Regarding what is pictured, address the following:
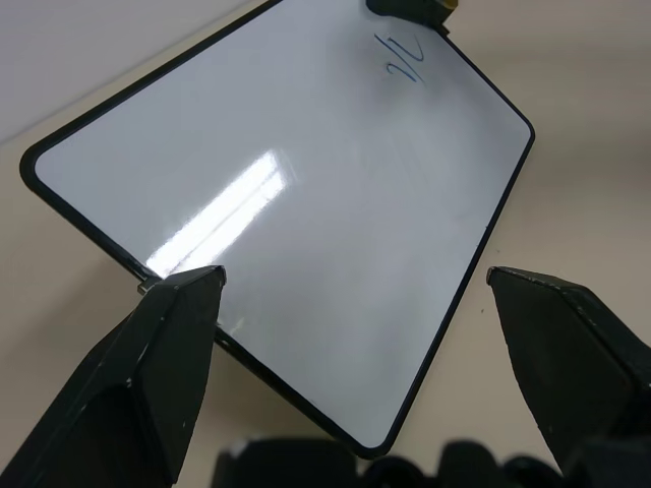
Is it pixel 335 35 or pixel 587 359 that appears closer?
pixel 587 359

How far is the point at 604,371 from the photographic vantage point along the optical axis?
2.52 inches

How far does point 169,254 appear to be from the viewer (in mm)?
165

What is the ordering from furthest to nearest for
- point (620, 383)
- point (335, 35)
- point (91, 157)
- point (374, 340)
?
point (335, 35) > point (374, 340) > point (91, 157) > point (620, 383)

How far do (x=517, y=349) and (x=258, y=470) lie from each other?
0.222 ft

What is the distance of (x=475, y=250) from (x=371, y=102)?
11.2 cm

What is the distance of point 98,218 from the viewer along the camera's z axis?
6.17 inches

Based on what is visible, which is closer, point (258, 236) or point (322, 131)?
point (258, 236)

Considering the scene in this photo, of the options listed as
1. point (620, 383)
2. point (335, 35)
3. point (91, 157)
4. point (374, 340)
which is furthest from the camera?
point (335, 35)

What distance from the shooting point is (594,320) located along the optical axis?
6.8 centimetres

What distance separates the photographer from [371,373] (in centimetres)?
18.7

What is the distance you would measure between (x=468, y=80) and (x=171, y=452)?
32.1cm

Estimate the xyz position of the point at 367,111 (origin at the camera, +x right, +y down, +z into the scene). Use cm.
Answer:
(2.6, -8.2, 24.4)

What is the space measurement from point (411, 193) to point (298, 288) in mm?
97

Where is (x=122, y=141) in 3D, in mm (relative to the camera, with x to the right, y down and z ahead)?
(-86, -44, 170)

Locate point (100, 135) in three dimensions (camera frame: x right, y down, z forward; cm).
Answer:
(-9.4, -4.6, 16.6)

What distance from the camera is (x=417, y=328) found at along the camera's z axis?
0.207 m

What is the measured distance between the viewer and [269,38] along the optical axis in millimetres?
225

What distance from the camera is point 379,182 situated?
23.0 centimetres

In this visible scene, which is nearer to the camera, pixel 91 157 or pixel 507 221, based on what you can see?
pixel 91 157

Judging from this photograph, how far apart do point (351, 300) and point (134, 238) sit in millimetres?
101

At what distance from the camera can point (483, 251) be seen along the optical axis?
0.255m

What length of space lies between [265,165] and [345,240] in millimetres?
55
